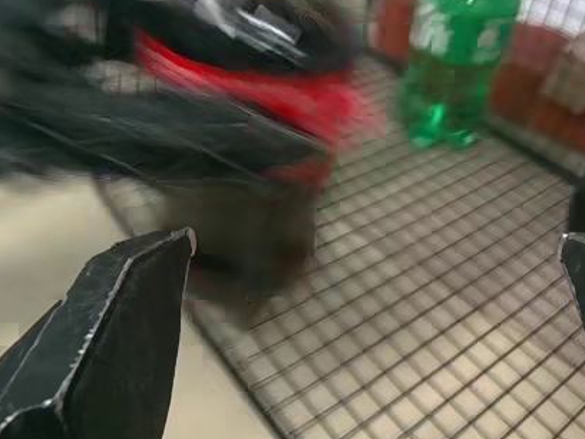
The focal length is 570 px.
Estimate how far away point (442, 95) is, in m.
0.39
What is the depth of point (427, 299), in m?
0.30
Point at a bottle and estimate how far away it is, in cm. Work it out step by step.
Location: (469, 2)
Edges: (417, 2), (510, 32)
Apparent size = sqrt((510 - 417)**2 + (32 - 2)**2) = 98 px
Actual size ~ 6.2 cm
Distance = focal length * actual size / apparent size = 570 * 6.2 / 98 = 36.1 cm
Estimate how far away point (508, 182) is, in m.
0.39
